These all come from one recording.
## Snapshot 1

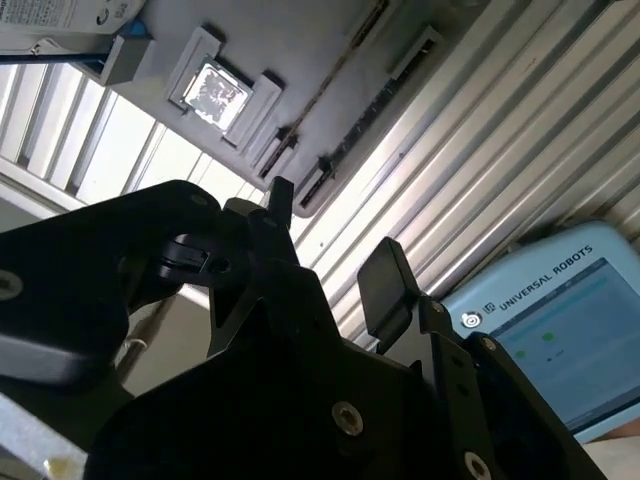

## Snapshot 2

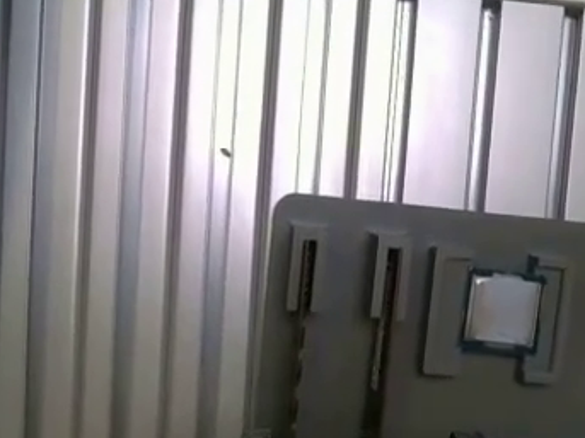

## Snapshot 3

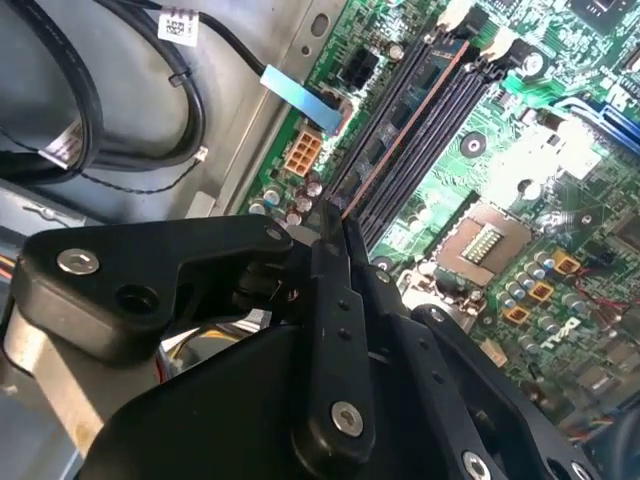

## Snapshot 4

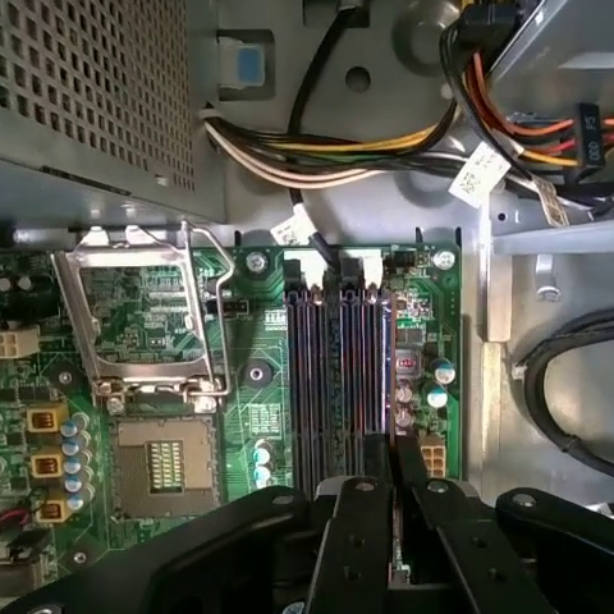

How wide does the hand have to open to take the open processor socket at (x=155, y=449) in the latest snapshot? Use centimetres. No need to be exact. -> Around 4 centimetres across.
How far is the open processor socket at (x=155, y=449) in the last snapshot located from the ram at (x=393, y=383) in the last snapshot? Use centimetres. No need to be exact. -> I get 10 centimetres.
